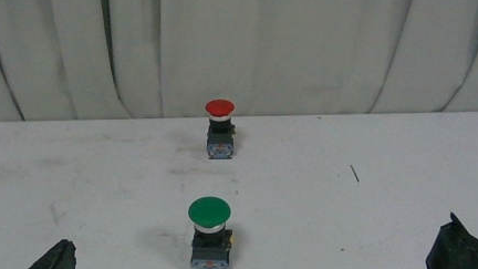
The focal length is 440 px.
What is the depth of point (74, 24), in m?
0.596
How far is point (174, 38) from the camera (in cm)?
61.4
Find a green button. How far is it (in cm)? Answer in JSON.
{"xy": [209, 211], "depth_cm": 39.6}
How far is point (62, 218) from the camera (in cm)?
50.7
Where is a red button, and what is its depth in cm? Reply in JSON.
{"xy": [219, 109], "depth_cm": 57.3}
